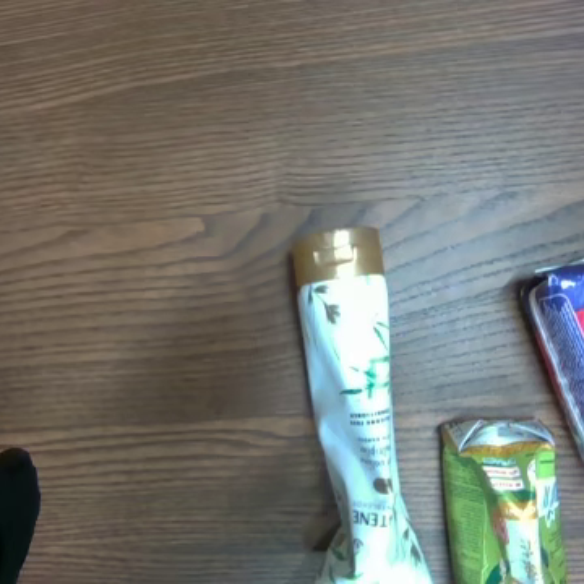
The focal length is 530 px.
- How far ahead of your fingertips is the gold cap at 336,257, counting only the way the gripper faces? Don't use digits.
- eighteen centimetres
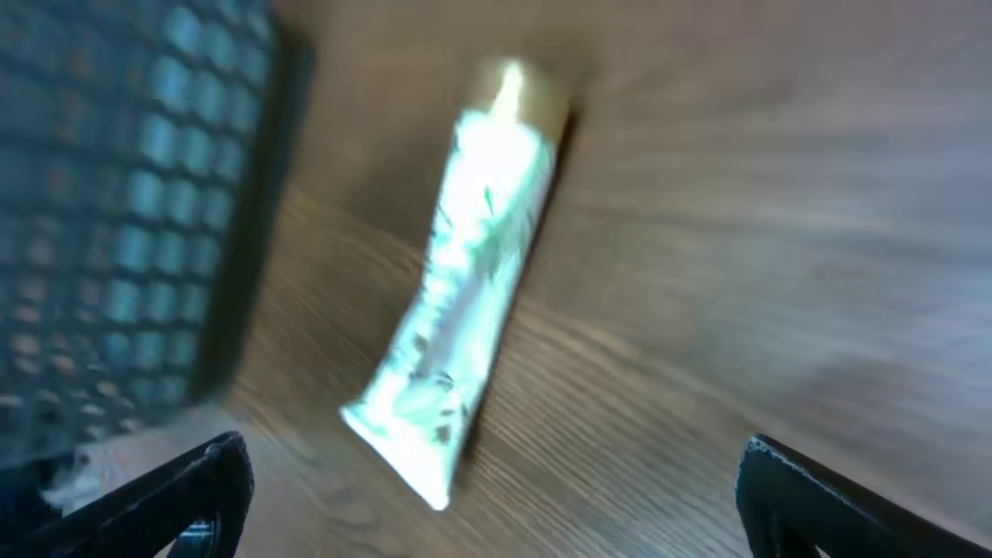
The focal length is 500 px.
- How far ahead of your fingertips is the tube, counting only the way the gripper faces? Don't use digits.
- fourteen centimetres
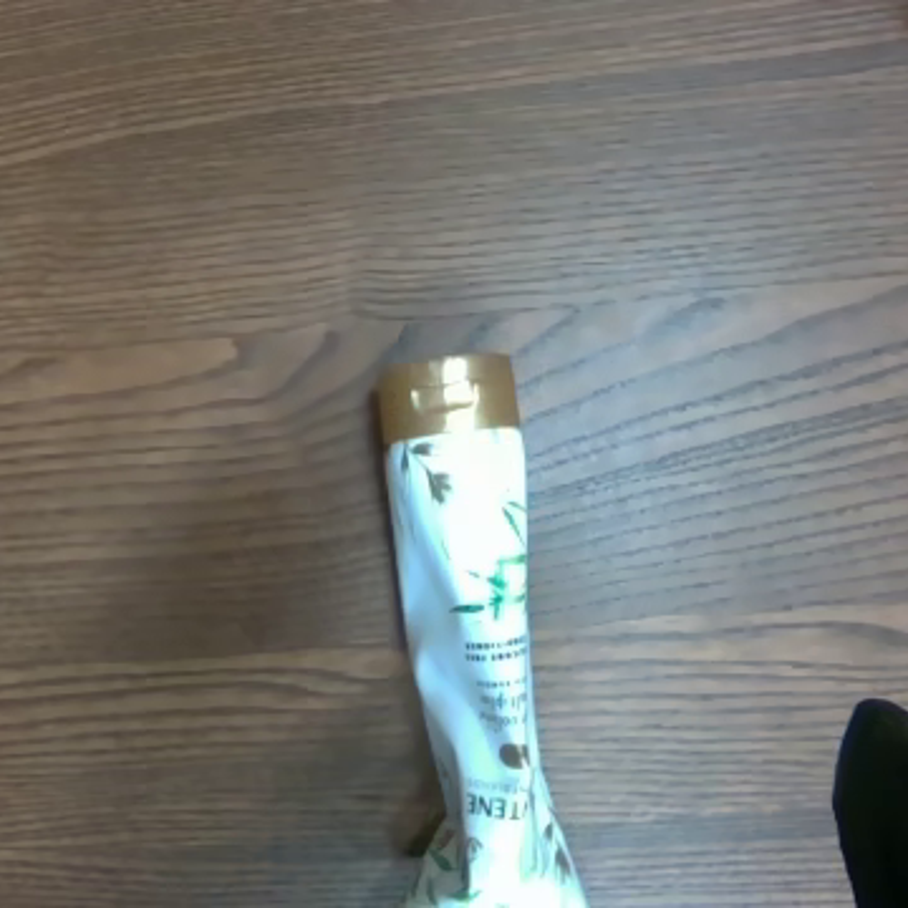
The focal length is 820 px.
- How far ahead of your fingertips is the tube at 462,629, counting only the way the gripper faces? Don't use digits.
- fourteen centimetres
